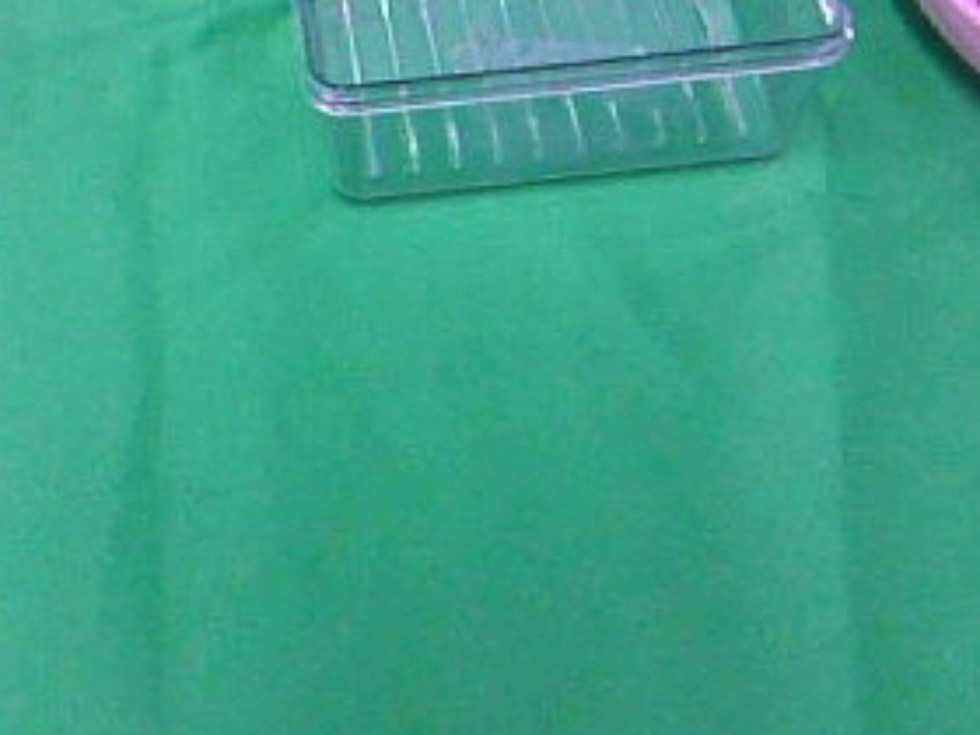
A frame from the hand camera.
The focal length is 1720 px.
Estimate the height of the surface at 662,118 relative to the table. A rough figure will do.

2cm

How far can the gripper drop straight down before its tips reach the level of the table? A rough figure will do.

25cm

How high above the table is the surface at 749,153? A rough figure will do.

0cm

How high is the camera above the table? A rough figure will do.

36cm

